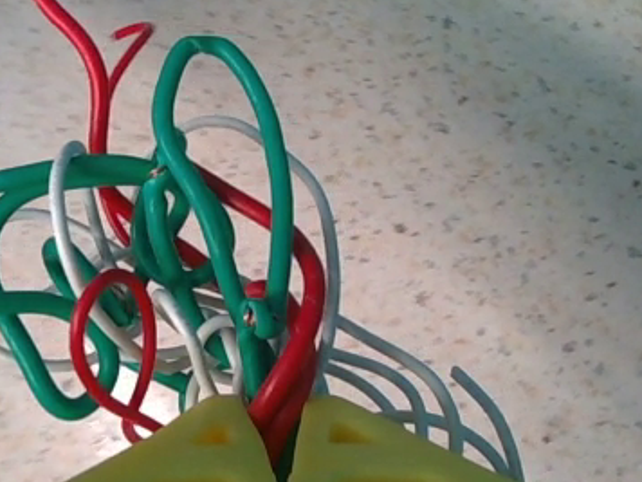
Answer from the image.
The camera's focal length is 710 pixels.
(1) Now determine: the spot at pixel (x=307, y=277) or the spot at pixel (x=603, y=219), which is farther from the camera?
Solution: the spot at pixel (x=603, y=219)
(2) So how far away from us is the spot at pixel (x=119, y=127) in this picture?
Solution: 27.7 centimeters
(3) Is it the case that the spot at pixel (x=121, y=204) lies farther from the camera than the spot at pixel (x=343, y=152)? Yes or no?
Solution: no
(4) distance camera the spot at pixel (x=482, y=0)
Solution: 24.3 centimeters
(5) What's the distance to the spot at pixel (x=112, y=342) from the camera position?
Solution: 11.4 centimeters
